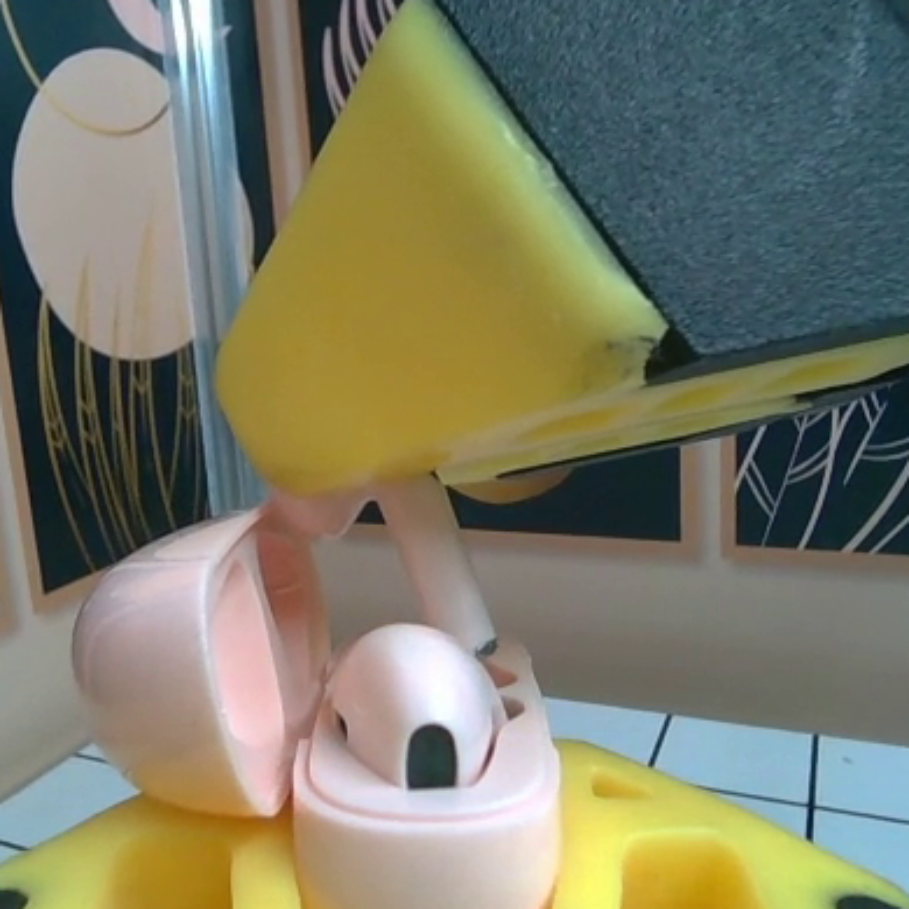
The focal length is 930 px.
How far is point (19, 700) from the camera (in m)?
0.675
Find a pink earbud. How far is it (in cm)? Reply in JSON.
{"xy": [413, 705], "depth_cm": 6.6}
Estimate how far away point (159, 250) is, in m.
0.802
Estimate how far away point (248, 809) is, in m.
0.068
